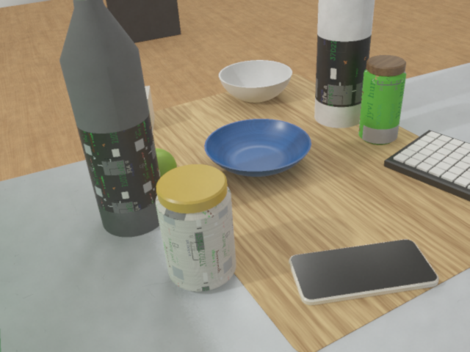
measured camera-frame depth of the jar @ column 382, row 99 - 0.746 m
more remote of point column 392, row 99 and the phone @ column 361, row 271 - Point column 392, row 99
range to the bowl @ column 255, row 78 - 1.025 m
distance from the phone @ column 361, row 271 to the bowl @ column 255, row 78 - 0.582 m
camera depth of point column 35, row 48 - 3.368 m
